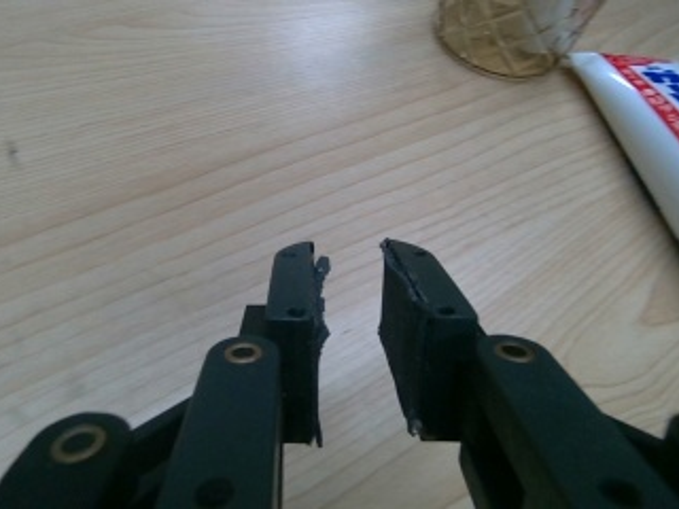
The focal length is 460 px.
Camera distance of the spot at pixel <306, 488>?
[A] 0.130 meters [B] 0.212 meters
[A] 0.130 meters
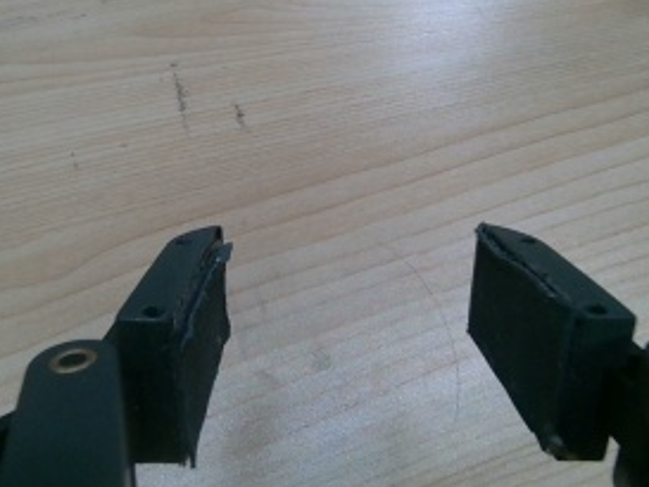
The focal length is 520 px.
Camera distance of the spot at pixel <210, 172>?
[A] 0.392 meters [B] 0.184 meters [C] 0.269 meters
[B] 0.184 meters
